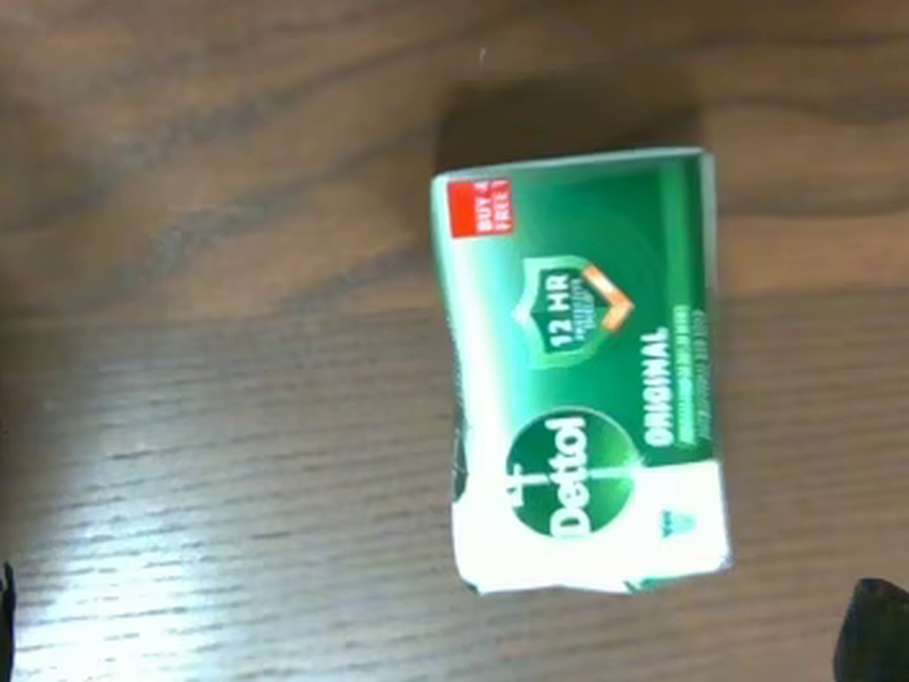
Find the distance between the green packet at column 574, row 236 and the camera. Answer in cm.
~16.2 centimetres
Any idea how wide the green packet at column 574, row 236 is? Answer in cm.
~4.9 centimetres
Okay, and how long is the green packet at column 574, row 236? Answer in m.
~0.088 metres
